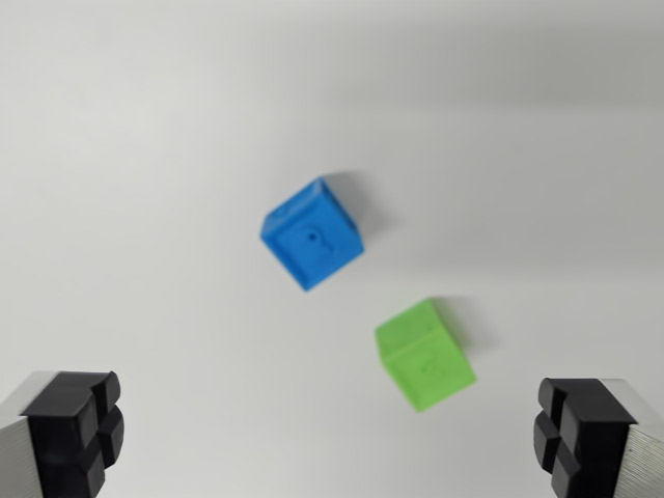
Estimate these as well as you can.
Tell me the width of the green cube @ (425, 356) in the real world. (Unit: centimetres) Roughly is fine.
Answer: about 6 cm
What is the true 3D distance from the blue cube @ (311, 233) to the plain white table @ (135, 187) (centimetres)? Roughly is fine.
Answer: about 14 cm
